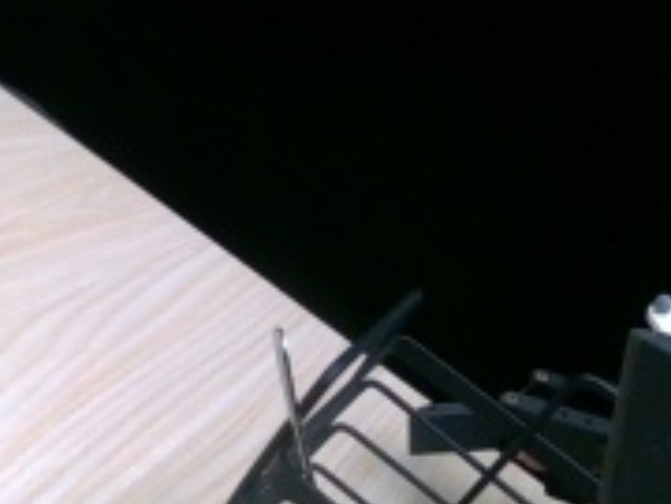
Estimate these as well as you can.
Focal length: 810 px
Between the point at 434,334 and the point at 109,427, the greater distance from the camera belongs to the point at 434,334.
The straight-line distance between the point at 188,196 and the point at 434,334 is 49 cm.
The depth of the point at 5,46 is 153 cm.
As far as I can tell, the point at 57,308 is 37 cm from the camera.
